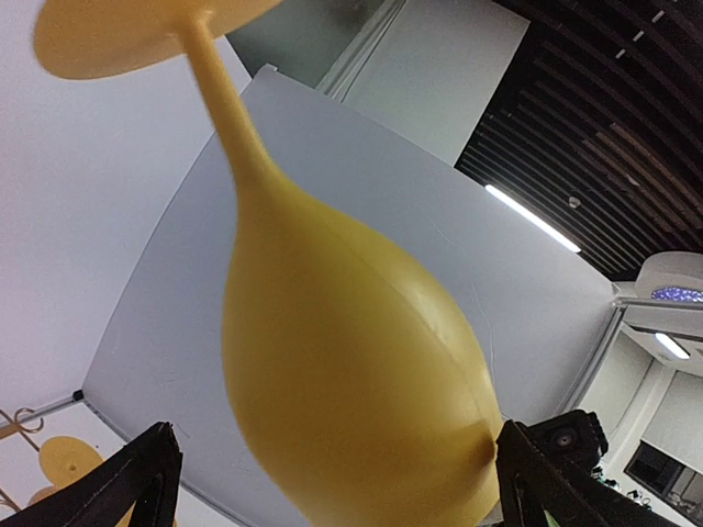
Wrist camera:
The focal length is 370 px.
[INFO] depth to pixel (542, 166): 91.8 inches
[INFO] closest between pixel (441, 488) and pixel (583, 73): Pixel (441, 488)
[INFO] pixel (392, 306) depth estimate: 3.0 inches
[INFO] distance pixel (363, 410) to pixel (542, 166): 108.0 inches
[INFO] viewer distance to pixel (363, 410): 2.9 inches
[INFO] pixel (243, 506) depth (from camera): 29.9 inches
